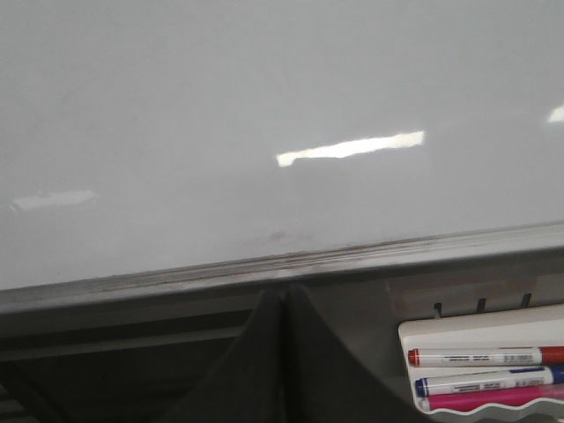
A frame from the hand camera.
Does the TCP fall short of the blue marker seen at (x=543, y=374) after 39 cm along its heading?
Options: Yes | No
No
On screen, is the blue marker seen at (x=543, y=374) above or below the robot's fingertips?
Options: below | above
below
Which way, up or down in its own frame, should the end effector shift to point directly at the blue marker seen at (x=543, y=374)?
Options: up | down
down
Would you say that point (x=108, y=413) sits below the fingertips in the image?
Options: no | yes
yes
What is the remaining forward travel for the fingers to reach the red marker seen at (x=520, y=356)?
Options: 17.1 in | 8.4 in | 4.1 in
8.4 in
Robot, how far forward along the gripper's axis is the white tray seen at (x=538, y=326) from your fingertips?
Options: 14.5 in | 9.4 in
9.4 in
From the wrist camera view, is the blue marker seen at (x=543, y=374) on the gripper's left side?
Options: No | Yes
No
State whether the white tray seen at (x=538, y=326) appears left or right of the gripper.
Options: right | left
right
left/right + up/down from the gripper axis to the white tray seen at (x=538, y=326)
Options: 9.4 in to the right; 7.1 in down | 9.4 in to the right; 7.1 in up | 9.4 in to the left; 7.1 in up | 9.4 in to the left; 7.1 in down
9.4 in to the right; 7.1 in down
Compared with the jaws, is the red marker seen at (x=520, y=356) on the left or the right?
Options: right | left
right
